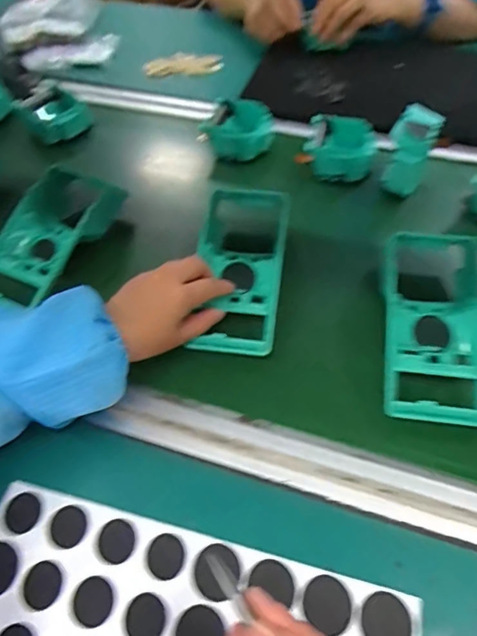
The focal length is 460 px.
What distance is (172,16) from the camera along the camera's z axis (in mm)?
797

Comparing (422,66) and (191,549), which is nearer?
(191,549)

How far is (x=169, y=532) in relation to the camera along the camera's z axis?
0.334m

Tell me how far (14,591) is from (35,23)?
81.3cm

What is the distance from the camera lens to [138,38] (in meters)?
0.758

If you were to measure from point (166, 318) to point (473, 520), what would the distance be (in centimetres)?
27.6

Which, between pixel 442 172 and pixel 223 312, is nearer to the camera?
pixel 223 312

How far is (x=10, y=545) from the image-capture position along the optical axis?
0.331 m

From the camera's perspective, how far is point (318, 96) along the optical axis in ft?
2.101

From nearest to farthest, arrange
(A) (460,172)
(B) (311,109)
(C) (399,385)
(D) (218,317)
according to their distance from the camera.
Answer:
(C) (399,385), (D) (218,317), (A) (460,172), (B) (311,109)

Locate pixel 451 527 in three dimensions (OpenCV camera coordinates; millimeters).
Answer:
(152, 150, 332)

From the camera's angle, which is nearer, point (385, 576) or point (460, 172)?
point (385, 576)

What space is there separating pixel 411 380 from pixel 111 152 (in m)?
0.528

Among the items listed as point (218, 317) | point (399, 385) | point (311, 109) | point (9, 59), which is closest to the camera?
point (399, 385)

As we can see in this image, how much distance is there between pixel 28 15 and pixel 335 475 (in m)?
0.823

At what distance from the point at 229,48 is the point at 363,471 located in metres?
0.645

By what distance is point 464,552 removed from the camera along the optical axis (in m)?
0.322

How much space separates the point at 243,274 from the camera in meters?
0.460

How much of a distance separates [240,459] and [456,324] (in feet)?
0.730

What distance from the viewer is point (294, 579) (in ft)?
1.031

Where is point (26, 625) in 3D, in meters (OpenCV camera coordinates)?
(-0.138, 0.200, 0.303)

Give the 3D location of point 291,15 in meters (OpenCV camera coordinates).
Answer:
(0.077, -0.444, 0.683)

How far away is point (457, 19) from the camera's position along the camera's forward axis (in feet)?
2.262
